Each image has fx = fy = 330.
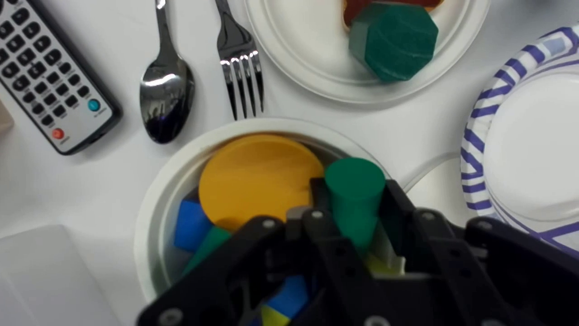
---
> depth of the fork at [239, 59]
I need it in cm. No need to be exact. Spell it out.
twenty-two centimetres
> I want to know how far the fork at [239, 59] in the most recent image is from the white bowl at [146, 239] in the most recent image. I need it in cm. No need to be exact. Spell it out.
twelve centimetres
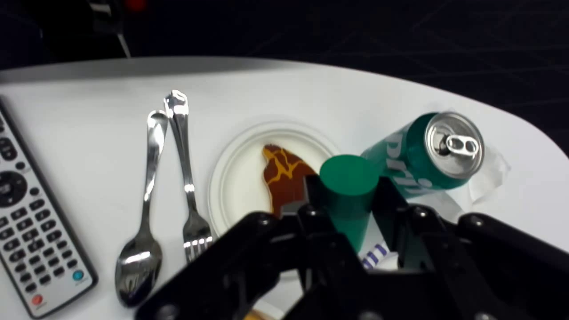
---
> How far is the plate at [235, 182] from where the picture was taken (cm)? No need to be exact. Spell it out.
thirty-two centimetres
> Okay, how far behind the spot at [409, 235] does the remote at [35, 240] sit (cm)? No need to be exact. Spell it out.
fourteen centimetres
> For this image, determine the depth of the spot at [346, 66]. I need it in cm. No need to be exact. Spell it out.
one hundred thirty-one centimetres
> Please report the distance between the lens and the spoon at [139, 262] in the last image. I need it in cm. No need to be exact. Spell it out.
twenty-seven centimetres
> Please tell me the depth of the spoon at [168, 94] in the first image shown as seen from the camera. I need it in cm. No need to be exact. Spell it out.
twenty centimetres
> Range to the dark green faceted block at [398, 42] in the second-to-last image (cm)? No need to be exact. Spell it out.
seventeen centimetres
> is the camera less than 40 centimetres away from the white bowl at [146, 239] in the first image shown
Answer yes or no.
yes
